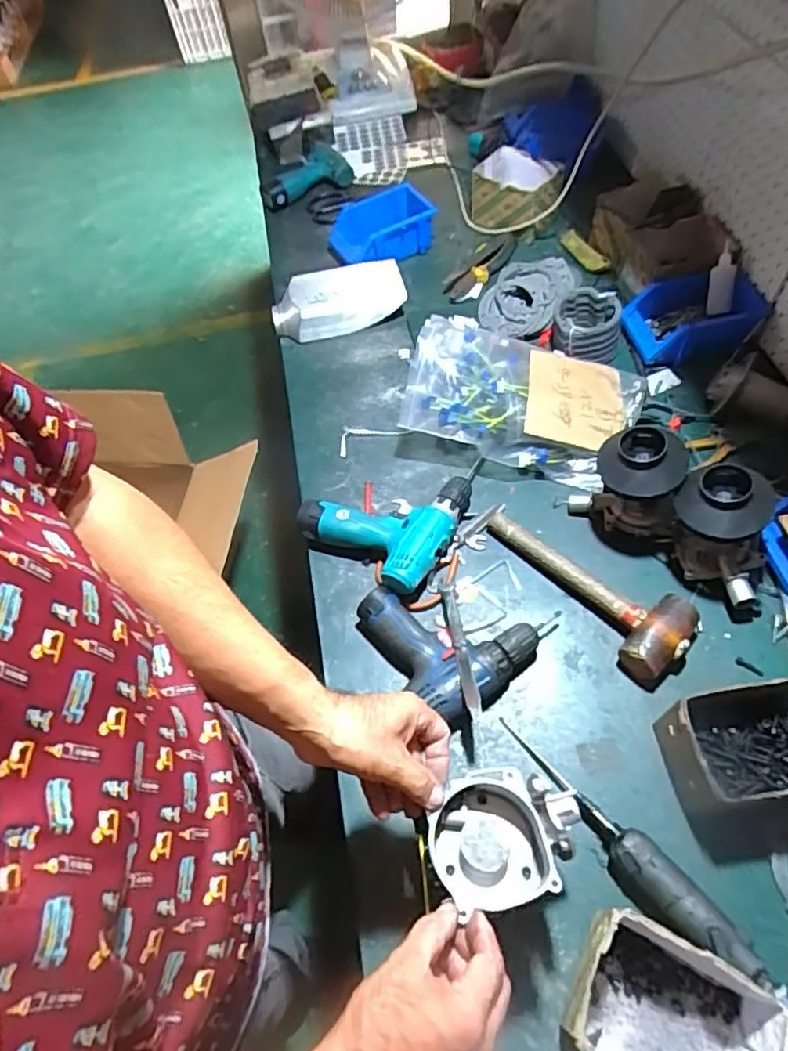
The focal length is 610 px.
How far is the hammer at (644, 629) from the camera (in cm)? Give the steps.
Opposite edges: (499, 510), (666, 677)
Real span parallel to the image plane ≈ 29.0 cm
Span in the image = √((666 − 499)² + (677 − 510)²) = 236 px
Distance from the camera = focal length × real span ÷ span in the image = 610 × 29.0 ÷ 236 = 75.0 cm
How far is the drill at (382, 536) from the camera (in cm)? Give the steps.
Opposite edges: (298, 512), (480, 468)
Real span parallel to the image plane ≈ 25.5 cm
Span in the image = √((480 − 298)² + (512 − 468)²) = 187 px
Distance from the camera = focal length × real span ÷ span in the image = 610 × 25.5 ÷ 187 = 83.2 cm
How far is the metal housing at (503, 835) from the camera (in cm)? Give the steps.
Opposite edges: (426, 818), (581, 818)
Real span parallel to the image plane ≈ 13.0 cm
Span in the image = 581 − 426 = 155 px
Distance from the camera = focal length × real span ÷ span in the image = 610 × 13.0 ÷ 155 = 51.2 cm
